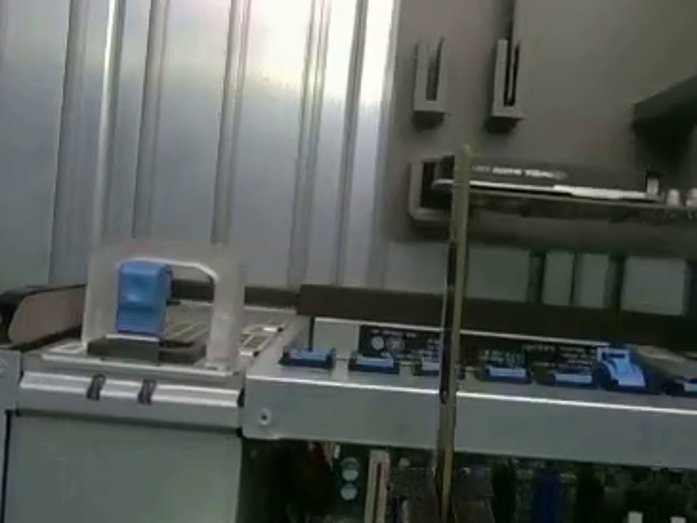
Need the closer of point (x=161, y=464) and point (x=676, y=224) to the camera.
point (x=161, y=464)
What's the depth to point (x=571, y=109) (mm)? Roughly is fine. Write numbers in words.
three hundred fifty-nine millimetres
I want to know how far point (x=604, y=493) is from the camera. Report lengths in mm. Roughly is fine. Write numbers in words.
three hundred fifty-seven millimetres
What's the camera depth reading for point (x=501, y=476) (mm)? Roughly is fine. Write numbers in words.
three hundred sixty millimetres
If I'm looking through this camera, how far away is point (x=262, y=128) (mm)? Roughly is fine. Write numbers in words.
three hundred seventy-one millimetres
Is point (x=243, y=172) less than 800 millimetres away from where the picture was taken?
yes
